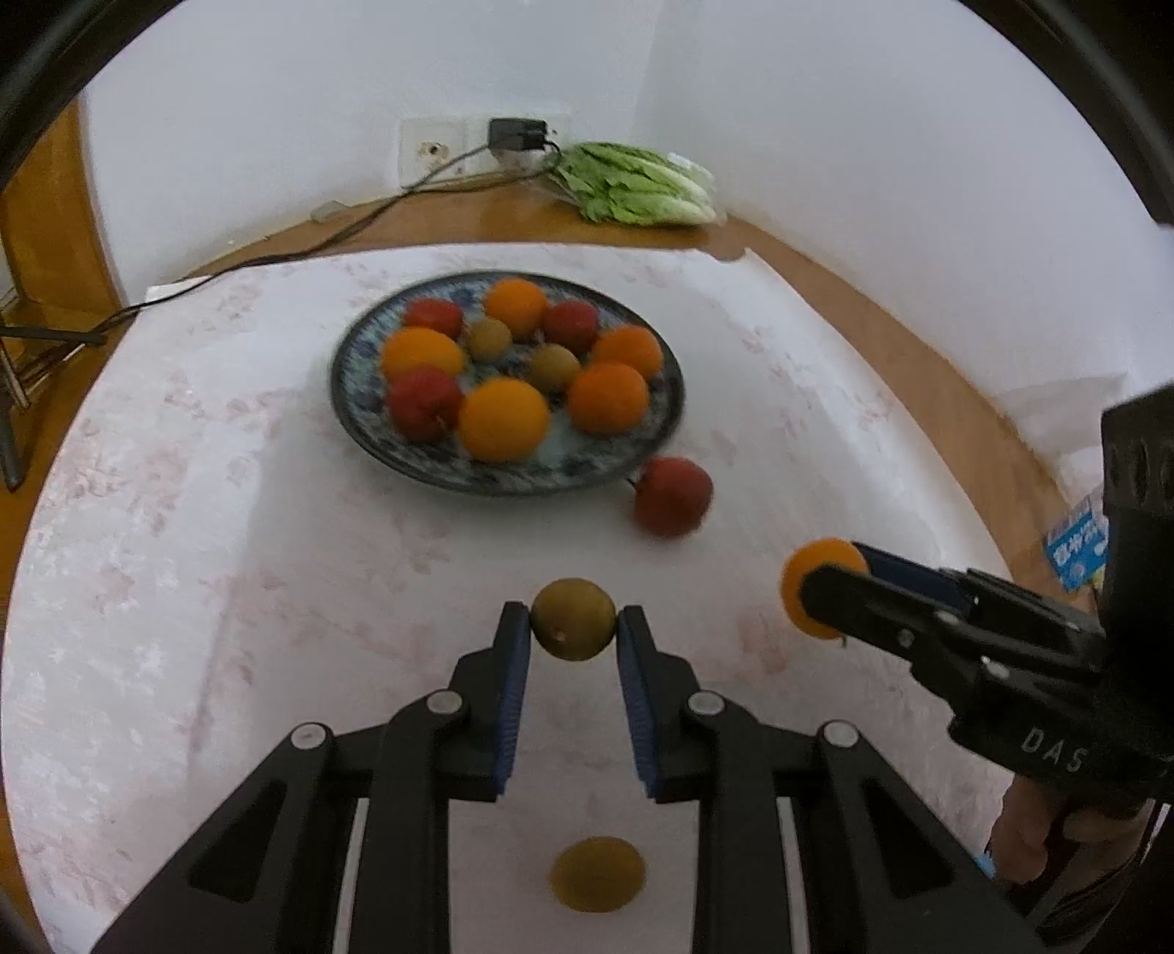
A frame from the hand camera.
Input: To separate the wall socket at pixel (434, 150) from the red apple at pixel (673, 496) by inserting the gripper between them, on which side of the red apple at pixel (673, 496) does it enter in the image, left or right?
Output: left
Input: Suppose a robot drags the blue patterned plate at pixel (382, 447) a little to the left. Relative to the image, is that away from the centre or toward the centre?
Output: away from the centre
Input: To place a cup beside the wall socket at pixel (434, 150) on the side away from the red apple at pixel (673, 496), should it go right or left of the wall socket at pixel (434, 150) in the image?
Output: left
Input: Gust hitting the blue patterned plate at pixel (382, 447) on its outward-facing side: would it move left or right in the photo?
Output: right
Input: In a top-to-bottom list of what's in the photo, would the wall socket at pixel (434, 150) be placed after the small brown-green fruit at pixel (573, 617)?
Output: no
